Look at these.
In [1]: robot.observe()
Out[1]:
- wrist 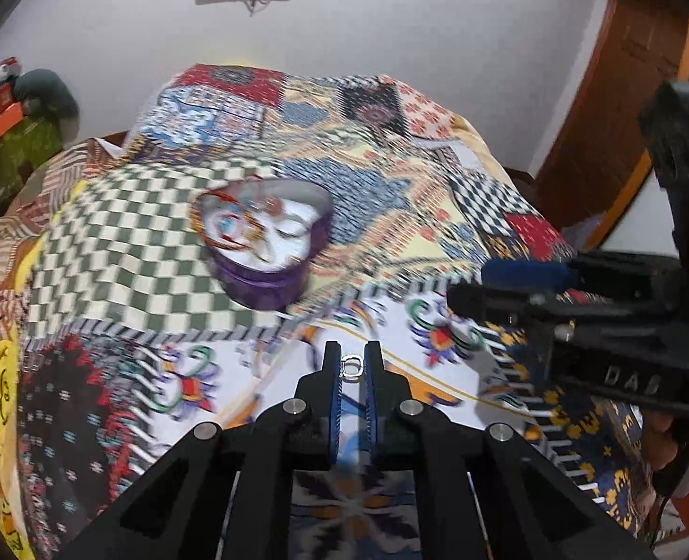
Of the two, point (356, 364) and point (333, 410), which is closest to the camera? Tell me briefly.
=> It's point (333, 410).
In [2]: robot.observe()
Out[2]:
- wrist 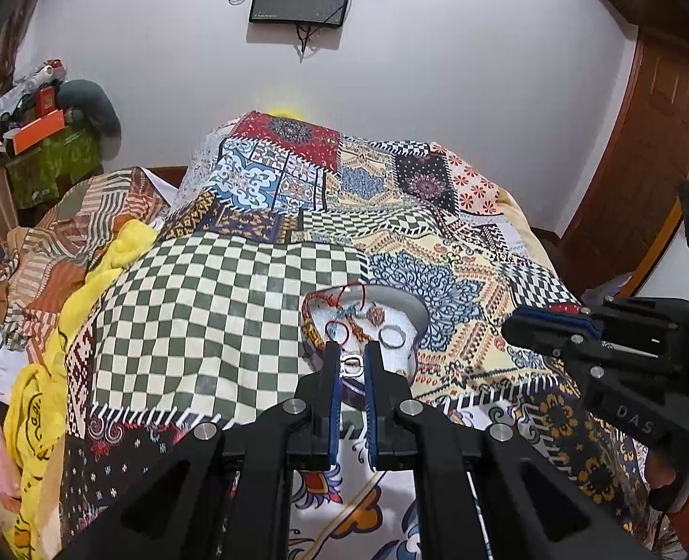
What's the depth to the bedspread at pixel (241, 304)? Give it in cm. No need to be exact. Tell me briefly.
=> Close to 23 centimeters.
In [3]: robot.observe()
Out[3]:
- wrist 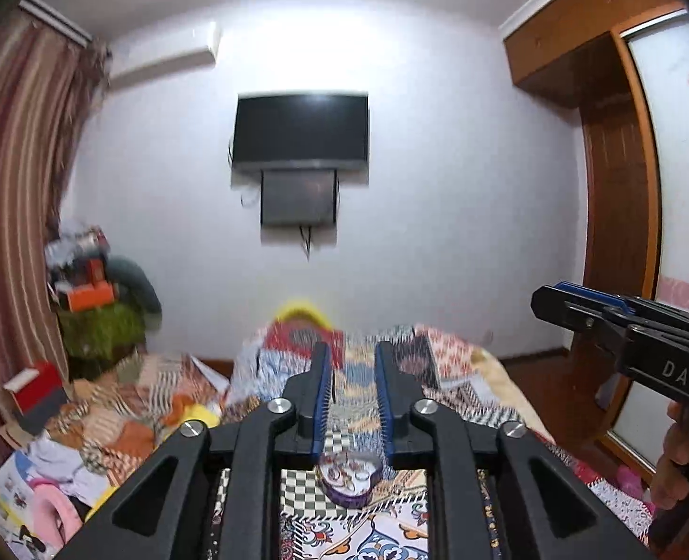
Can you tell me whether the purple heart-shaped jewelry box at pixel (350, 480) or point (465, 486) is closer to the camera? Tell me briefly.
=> Point (465, 486) is closer.
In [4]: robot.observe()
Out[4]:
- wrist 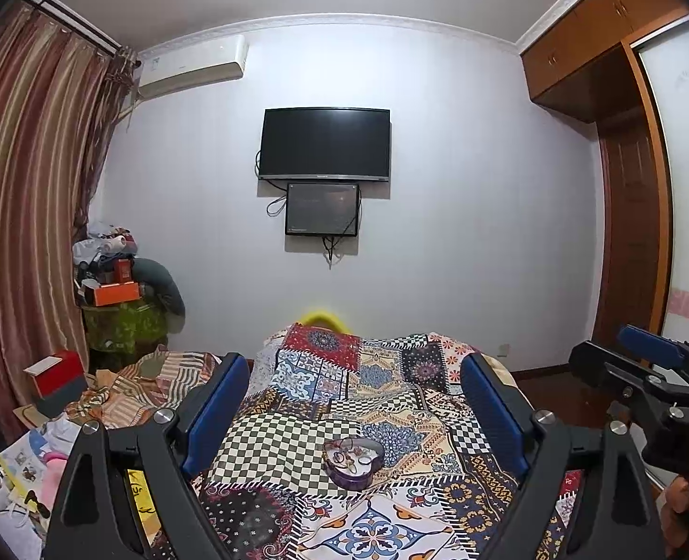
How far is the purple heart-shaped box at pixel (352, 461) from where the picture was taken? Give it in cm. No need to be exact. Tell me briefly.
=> The depth is 39 centimeters.
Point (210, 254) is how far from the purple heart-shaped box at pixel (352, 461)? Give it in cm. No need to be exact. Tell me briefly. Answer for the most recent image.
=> The distance is about 155 centimeters.
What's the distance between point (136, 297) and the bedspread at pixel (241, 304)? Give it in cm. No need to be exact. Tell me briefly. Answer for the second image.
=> approx 10 centimeters
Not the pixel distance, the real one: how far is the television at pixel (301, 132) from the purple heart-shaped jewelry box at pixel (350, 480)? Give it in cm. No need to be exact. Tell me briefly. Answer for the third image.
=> I'd say 150 centimeters.
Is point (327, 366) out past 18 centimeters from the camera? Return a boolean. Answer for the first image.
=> false
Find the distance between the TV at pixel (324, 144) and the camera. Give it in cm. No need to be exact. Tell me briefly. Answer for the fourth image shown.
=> Roughly 147 centimeters.
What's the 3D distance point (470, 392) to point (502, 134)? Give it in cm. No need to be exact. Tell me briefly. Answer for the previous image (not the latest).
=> Somewhere around 164 centimeters.
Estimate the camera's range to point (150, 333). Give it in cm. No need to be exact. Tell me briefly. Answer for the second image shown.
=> Roughly 19 centimeters from the viewpoint.
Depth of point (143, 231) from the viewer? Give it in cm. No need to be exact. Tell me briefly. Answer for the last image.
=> Maybe 160 centimeters.
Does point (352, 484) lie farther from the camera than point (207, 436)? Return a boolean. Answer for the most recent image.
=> true
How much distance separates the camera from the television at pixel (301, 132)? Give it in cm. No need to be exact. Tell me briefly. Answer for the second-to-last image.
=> I'd say 137 centimeters.
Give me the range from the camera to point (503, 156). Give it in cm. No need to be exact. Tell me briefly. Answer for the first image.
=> That's 170 centimeters.
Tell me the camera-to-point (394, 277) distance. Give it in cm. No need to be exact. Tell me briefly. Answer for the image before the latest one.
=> I'd say 164 centimeters.
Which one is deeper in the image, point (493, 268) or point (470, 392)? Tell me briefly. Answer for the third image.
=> The farther one is point (493, 268).
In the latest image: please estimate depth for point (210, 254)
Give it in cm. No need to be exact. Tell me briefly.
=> That's 163 centimeters.
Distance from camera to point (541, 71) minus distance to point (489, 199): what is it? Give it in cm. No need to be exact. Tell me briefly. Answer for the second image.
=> Roughly 37 centimeters farther from the camera.
